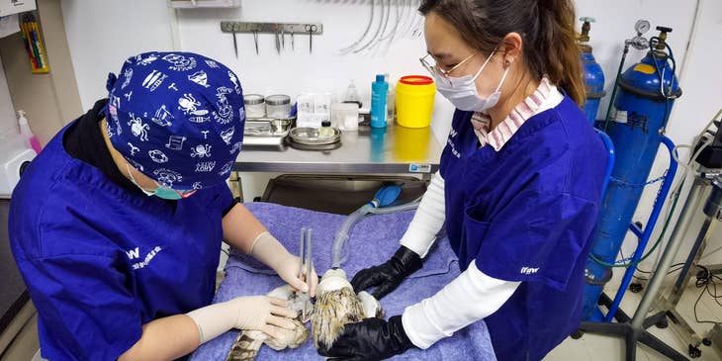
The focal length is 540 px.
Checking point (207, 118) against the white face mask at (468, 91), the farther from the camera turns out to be the white face mask at (468, 91).
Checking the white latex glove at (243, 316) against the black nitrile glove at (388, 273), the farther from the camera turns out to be the black nitrile glove.
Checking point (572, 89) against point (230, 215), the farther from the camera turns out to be point (230, 215).
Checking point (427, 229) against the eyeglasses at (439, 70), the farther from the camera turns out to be point (427, 229).
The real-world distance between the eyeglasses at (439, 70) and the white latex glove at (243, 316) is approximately 0.634 meters.
